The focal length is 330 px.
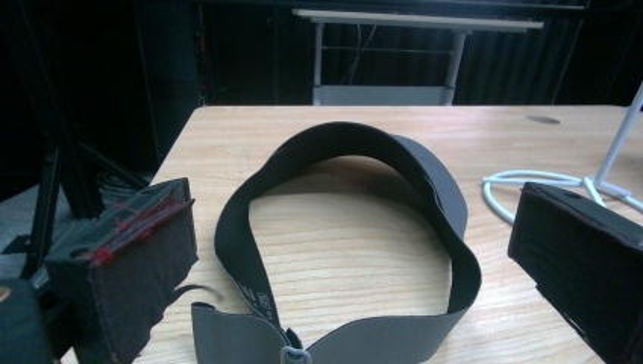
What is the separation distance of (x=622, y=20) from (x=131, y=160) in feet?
6.41

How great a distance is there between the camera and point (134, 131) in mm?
1293

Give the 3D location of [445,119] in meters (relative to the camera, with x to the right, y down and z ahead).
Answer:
(0.193, -0.099, 0.514)

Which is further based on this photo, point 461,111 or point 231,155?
point 461,111

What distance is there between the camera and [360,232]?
0.24 m

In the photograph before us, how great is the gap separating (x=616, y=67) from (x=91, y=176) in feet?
6.73

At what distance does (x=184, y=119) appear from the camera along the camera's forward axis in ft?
4.63

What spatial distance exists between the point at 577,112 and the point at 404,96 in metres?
1.31

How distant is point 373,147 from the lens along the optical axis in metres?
0.24

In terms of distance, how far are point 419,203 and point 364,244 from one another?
0.08 m

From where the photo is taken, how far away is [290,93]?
1.83 metres

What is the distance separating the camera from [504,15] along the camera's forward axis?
1.20 meters

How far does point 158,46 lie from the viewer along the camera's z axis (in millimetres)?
1235

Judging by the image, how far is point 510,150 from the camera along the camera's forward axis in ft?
1.31

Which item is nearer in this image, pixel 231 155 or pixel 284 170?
pixel 284 170

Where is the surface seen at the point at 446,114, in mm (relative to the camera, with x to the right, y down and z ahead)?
(205, -111, 539)

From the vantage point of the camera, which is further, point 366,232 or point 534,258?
point 366,232

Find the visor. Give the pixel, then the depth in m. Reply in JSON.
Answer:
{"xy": [341, 251], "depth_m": 0.219}
